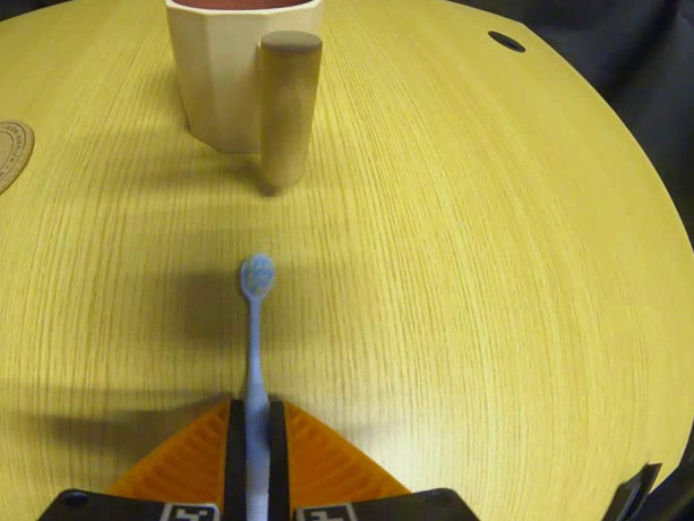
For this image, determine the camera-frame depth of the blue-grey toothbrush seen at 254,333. 14.9 centimetres
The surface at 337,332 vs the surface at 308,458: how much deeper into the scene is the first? 6.2 centimetres
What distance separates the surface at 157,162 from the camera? 17.8 centimetres
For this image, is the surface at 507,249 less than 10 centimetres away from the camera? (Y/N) N
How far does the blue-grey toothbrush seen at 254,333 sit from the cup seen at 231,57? 13.6 centimetres
